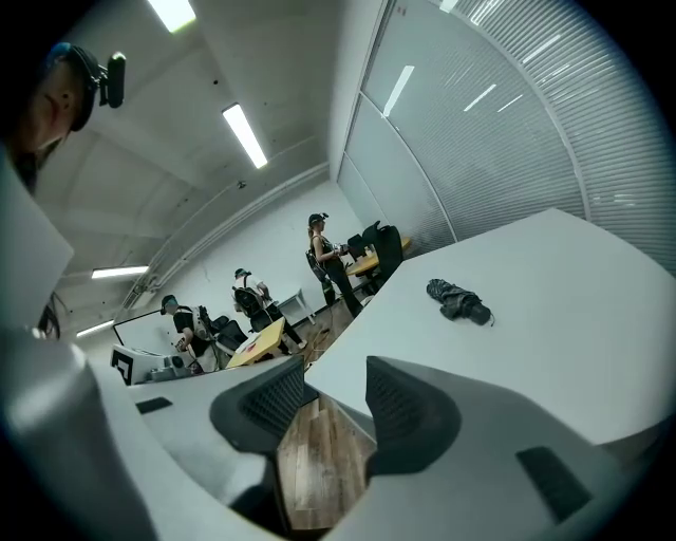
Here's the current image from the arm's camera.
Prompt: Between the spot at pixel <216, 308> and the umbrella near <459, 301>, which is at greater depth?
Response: spot at pixel <216, 308>

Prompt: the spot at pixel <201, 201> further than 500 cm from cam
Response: nope

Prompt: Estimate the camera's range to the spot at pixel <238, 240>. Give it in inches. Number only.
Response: 122.7

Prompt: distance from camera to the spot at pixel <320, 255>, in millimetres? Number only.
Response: 1953

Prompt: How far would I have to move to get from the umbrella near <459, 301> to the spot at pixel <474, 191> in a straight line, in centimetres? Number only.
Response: 108.4

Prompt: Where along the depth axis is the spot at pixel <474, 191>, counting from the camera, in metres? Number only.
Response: 0.860

